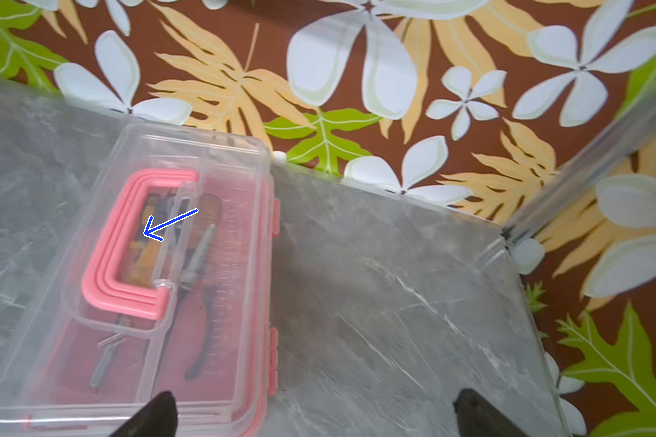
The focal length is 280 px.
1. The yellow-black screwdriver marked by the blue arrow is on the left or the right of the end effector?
left
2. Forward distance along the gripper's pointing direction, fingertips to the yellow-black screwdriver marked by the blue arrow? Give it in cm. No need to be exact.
15 cm
